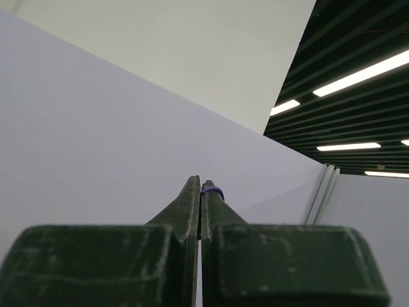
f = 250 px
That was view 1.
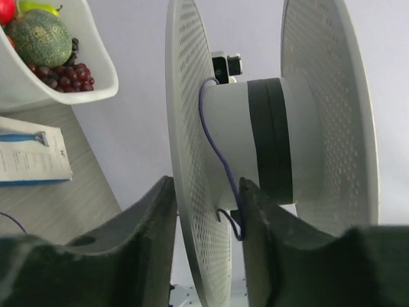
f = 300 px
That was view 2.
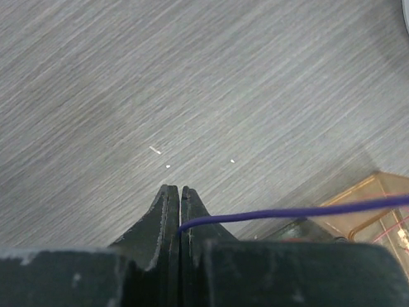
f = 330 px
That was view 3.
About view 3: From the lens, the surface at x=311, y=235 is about 0.26 m away.
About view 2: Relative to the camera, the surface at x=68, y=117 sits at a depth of 0.75 m.
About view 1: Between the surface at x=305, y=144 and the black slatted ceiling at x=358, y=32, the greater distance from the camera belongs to the surface at x=305, y=144.
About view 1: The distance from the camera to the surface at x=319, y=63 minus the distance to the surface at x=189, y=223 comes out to 2.33 m.
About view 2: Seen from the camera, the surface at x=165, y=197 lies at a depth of 0.11 m.
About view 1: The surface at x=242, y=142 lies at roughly 0.66 m from the camera.
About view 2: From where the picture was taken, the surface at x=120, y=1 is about 0.74 m away.
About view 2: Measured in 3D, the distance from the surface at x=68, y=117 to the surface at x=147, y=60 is 0.24 m.
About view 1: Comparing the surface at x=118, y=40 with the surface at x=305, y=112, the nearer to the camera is the surface at x=118, y=40.
